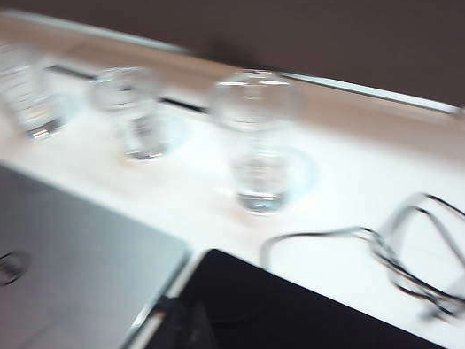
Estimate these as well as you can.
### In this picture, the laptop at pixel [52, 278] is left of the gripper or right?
Left.

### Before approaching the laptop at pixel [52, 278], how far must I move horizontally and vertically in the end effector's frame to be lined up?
Left 17.8 cm and down 23.8 cm.

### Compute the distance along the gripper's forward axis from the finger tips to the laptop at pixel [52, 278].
23.0 cm.

